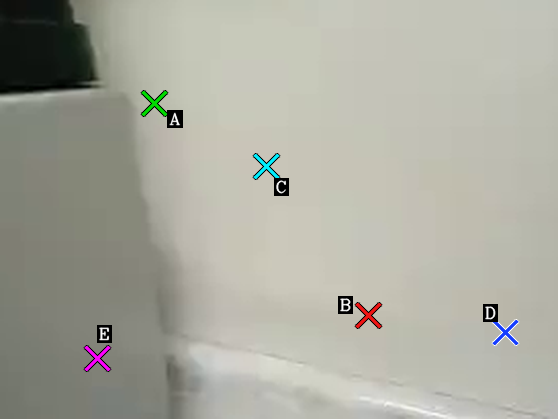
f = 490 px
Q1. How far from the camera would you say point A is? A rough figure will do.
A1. 43 centimetres.

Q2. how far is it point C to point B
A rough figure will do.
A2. 14 centimetres.

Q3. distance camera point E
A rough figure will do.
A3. 33 centimetres.

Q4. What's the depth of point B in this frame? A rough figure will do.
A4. 40 centimetres.

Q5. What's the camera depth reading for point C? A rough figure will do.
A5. 40 centimetres.

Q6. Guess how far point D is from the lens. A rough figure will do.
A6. 35 centimetres.

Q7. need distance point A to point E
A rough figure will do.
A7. 21 centimetres.

